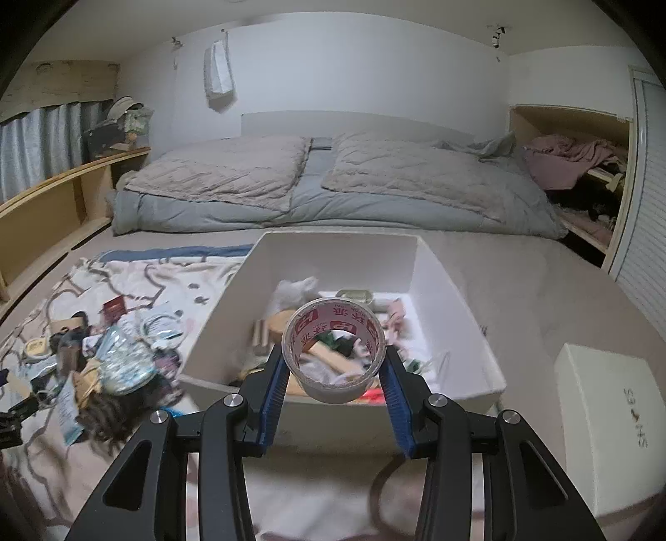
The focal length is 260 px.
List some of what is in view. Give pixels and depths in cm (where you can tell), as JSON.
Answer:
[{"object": "clear tape roll", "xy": [333, 348]}, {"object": "box", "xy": [454, 316], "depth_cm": 27.1}]

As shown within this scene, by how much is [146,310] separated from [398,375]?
1.617ft

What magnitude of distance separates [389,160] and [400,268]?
0.575m

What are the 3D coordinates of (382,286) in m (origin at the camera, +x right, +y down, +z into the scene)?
(0.086, 0.000, 0.459)

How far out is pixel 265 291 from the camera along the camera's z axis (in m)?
0.417

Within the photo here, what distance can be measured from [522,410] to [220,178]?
100.4 centimetres

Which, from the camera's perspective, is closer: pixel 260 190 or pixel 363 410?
pixel 363 410

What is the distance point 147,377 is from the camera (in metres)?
0.219

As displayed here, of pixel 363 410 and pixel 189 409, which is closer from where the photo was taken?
pixel 363 410

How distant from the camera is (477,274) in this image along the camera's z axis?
0.558 meters

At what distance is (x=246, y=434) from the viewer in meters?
0.066

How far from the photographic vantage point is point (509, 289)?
500 millimetres

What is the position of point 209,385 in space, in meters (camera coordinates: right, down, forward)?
(-0.090, 0.072, 0.160)

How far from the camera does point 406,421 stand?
0.071 metres

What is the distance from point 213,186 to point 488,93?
1398 mm

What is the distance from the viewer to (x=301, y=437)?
19.1cm

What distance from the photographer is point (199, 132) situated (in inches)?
38.61

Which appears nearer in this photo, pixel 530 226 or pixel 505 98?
pixel 530 226
